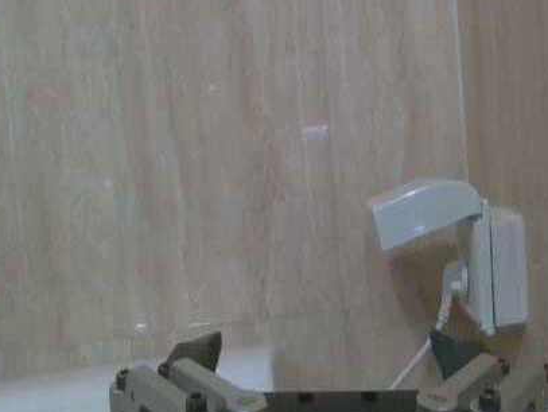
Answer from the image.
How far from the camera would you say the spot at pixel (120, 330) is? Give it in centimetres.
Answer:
63.8 cm
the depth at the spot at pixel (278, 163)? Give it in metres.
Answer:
0.616 m
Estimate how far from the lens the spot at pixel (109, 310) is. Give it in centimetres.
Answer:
63.9 cm
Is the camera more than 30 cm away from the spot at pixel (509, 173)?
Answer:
yes
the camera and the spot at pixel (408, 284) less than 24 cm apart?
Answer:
no
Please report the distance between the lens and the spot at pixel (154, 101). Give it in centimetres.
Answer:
63.2 cm
